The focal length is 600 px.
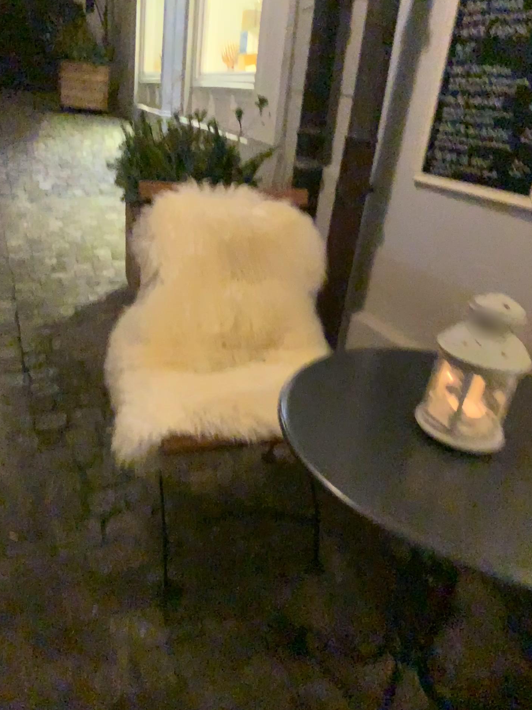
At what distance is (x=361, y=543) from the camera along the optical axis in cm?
162

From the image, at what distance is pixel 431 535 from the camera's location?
2.12ft

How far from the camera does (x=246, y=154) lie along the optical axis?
252 centimetres

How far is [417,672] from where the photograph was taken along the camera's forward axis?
4.04 feet

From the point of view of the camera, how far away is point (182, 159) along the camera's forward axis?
239 centimetres

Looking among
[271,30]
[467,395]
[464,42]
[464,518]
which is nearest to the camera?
[464,518]

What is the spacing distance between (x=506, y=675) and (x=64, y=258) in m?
2.72

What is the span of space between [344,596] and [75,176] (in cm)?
392

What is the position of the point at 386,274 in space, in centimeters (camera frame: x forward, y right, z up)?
(208, 42, 28)

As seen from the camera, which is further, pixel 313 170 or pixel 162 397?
pixel 313 170

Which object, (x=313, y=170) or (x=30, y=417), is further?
(x=313, y=170)

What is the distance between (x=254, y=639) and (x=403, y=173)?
1.46 metres

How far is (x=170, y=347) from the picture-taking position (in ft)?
4.88

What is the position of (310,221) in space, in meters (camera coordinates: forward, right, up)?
(2.23, 0.17, 0.50)

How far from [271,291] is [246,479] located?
0.58 m

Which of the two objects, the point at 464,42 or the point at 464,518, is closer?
the point at 464,518

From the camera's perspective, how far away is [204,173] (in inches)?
94.7

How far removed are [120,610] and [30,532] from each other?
35 cm

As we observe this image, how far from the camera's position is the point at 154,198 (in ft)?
4.80

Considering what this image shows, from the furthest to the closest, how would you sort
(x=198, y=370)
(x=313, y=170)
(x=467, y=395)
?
(x=313, y=170), (x=198, y=370), (x=467, y=395)

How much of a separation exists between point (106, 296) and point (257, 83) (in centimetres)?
134

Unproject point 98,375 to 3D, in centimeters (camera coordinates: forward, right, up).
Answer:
(222, -63, -8)

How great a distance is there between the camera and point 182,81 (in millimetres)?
4646
